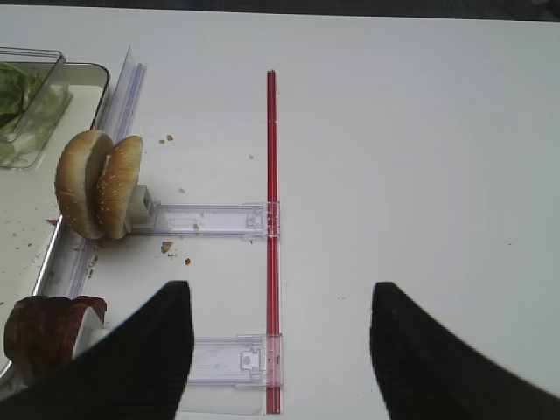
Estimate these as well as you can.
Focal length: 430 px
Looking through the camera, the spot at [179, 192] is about 16.7 inches away.
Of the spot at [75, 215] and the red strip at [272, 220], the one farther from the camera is the red strip at [272, 220].
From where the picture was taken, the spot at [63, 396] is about 2.6 inches away.
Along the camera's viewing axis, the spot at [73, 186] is 12.5 inches out.
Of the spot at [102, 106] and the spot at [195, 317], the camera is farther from the spot at [102, 106].
